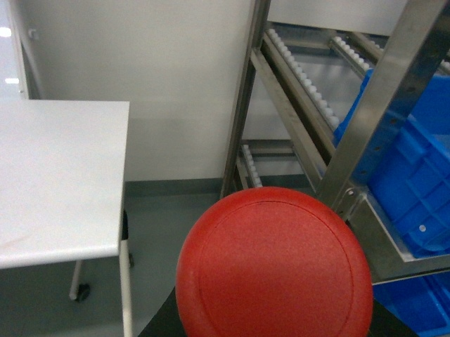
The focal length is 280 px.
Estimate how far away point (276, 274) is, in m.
0.069
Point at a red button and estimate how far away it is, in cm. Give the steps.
Position in the image: (274, 262)
Edge pixels: (178, 261), (366, 261)
Size in the image = 366 − 178 = 188 px
Physical size ≈ 4.5 cm
Distance from the camera = focal length × physical size / size in the image = 280 × 4.5 / 188 = 6.7 cm
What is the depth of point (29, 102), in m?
0.708
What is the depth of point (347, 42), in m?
1.153
